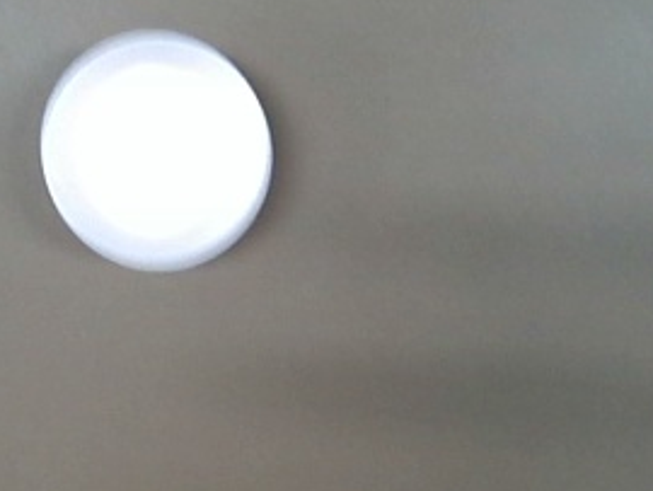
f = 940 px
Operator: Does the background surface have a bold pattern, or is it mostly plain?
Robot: It is mostly plain, with some soft, blurry darker areas.
Operator: Tell me the distance from the viewpoint to the spot at pixel 426,64. Answer in mm. Just the number.
Robot: 540
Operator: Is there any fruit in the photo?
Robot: No, there isn't any.
Operator: Report the depth value at the spot at pixel 102,364. Answer in mm. Just the number.
Robot: 537
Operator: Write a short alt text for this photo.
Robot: A bright white round object against a plain grey-brown surface.
